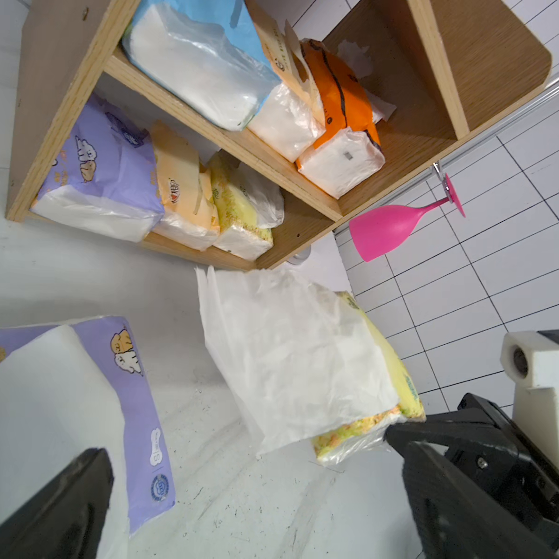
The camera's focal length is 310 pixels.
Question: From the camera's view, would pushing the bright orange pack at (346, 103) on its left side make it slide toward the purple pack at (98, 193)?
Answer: No

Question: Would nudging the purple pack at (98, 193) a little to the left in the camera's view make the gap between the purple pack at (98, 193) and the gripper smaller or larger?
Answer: Larger

